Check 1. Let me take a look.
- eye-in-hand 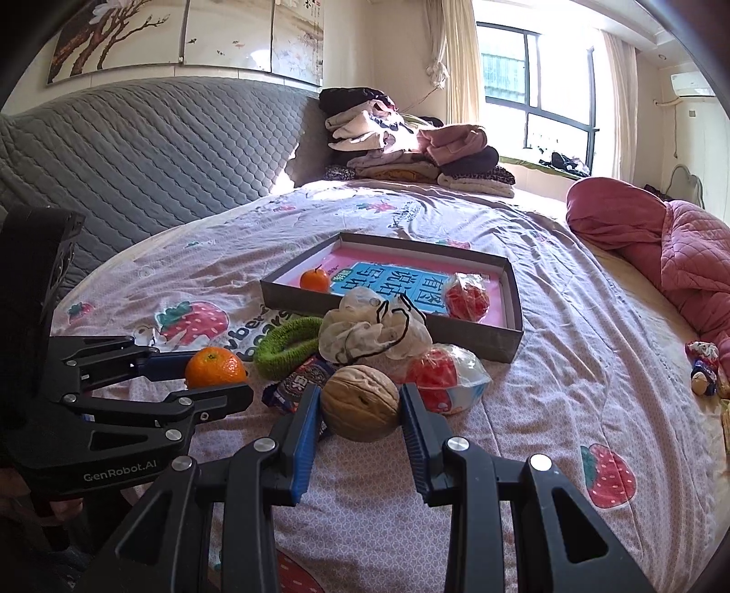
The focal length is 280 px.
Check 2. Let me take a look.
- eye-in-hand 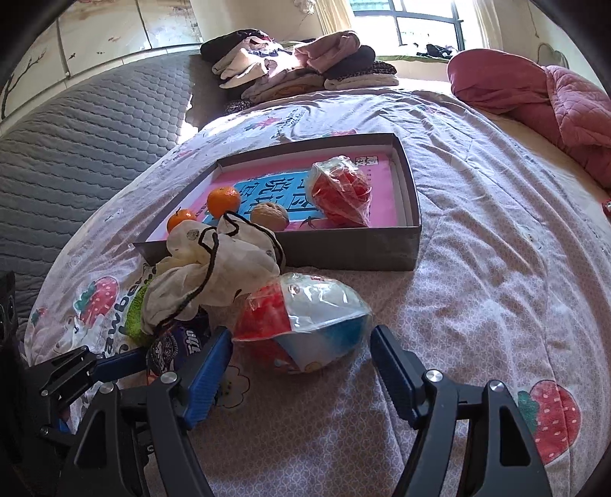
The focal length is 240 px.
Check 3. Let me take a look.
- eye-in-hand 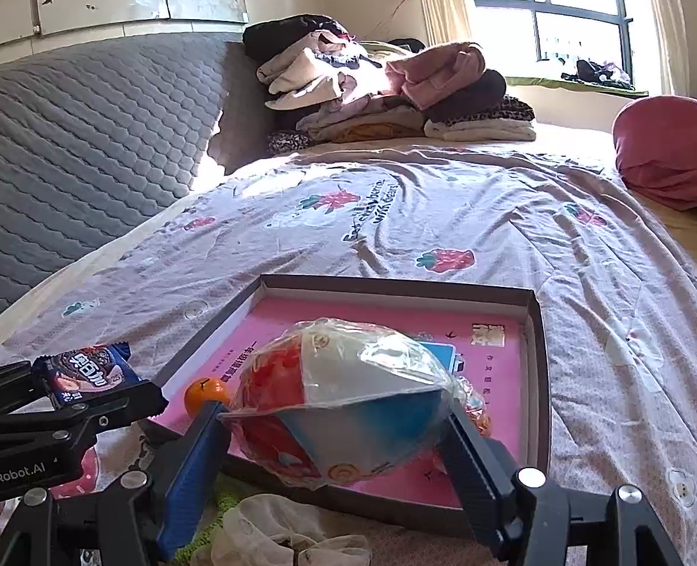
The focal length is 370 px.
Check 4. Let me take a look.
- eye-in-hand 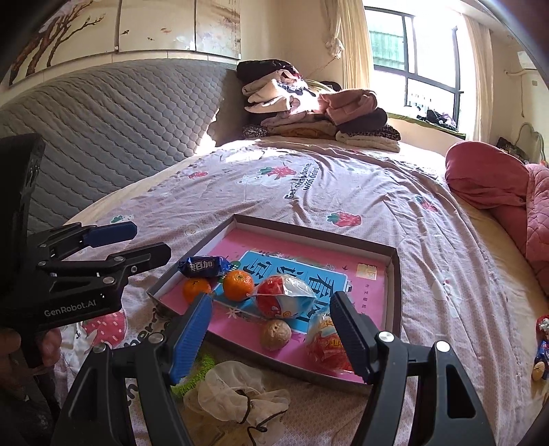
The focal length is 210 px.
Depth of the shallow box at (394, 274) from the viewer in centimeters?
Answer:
Approx. 27.2 cm
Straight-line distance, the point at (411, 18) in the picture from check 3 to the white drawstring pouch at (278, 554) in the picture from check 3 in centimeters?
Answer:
Approx. 291.5 cm
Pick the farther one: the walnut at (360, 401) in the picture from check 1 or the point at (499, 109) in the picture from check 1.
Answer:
The point at (499, 109) in the picture from check 1
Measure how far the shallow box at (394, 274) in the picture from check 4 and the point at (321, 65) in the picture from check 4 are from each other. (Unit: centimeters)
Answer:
Approx. 277.2 cm
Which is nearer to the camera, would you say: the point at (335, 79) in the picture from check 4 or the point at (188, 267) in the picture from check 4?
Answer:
The point at (188, 267) in the picture from check 4
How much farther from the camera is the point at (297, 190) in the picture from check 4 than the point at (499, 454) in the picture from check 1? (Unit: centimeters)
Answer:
35.7 cm
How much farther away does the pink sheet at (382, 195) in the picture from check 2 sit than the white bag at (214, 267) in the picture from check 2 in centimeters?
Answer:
Approx. 10.1 cm
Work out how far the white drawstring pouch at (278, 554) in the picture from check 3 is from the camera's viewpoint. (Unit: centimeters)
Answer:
Approx. 13.0 cm
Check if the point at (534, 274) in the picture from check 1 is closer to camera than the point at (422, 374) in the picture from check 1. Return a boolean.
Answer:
False
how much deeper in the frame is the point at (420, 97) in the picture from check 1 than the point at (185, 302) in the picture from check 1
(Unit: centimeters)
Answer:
Approx. 176.6 cm
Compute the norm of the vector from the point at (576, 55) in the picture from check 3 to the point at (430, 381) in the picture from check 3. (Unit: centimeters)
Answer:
Approx. 366.5 cm
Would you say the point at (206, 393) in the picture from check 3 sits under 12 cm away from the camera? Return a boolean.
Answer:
False
